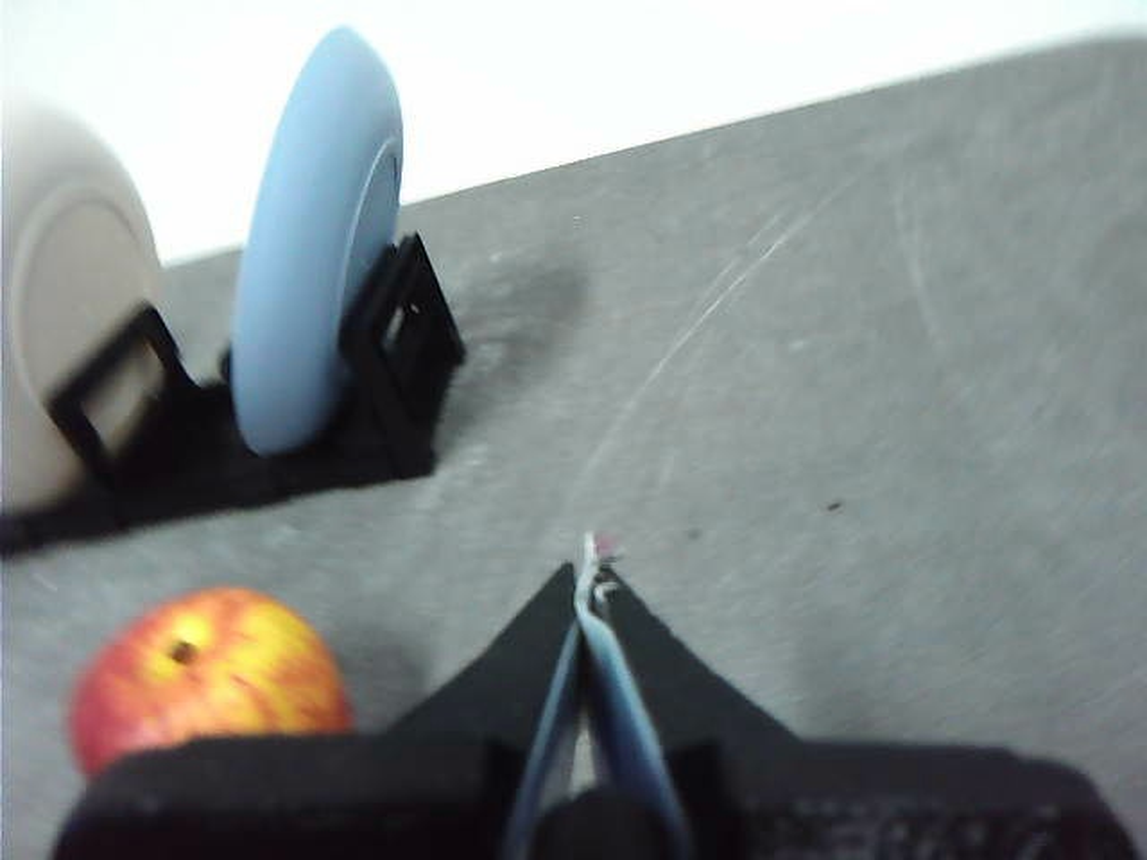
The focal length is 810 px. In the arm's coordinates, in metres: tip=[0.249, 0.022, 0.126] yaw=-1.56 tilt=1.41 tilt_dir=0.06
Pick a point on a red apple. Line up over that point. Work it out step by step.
Red apple: pixel (206, 672)
Spot straight below the gripper: below the picture
Error right in the picture ~ -0.122 m
Error up in the picture ~ 0.056 m
Picture right, in the arm's axes = (cos(yaw), sin(yaw)) = (cos(-1.56), sin(-1.56)) = (0.011, -1.000)
Picture up, in the arm's axes = (-sin(yaw), cos(yaw)) = (1.000, 0.011)
Move = error right * picture right + error up * picture up = -0.122 * (0.011, -1.000) + 0.056 * (1.000, 0.011) = (0.055, 0.123) m
Target = tip + move = (0.249, 0.022) + (0.055, 0.123) = (0.304, 0.145) m
Length of the move = sqrt(0.055**2 + 0.123**2) = 0.135 m
Lined up before moving (within 0.02 m)? 0.135 >= 0.02, so no
